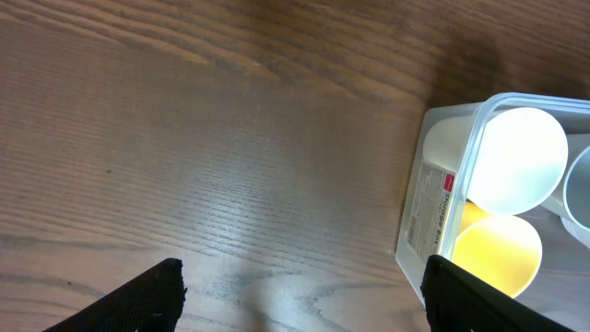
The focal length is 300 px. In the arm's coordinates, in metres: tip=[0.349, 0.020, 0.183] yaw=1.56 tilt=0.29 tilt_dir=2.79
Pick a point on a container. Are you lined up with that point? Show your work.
Container: at (437, 192)
Where the gripper would land: (276, 165)
Offset right in the picture ≈ 0.124 m
Offset up in the picture ≈ -0.011 m
Picture right, in the arm's axes = (cos(yaw), sin(yaw)) = (cos(1.56), sin(1.56)) = (0.011, 1.000)
Picture up, in the arm's axes = (-sin(yaw), cos(yaw)) = (-1.000, 0.011)
Move = offset right × picture right + offset up × picture up = 0.124 × (0.011, 1.000) + (-0.011) × (-1.000, 0.011) = (0.012, 0.124) m
New position = tip + move = (0.349, 0.020) + (0.012, 0.124) = (0.361, 0.144) m
Length of the move = √(0.012² + 0.124²) = 0.125 m
Lined up (within 0.02 m)? 0.125 ≥ 0.02, so no
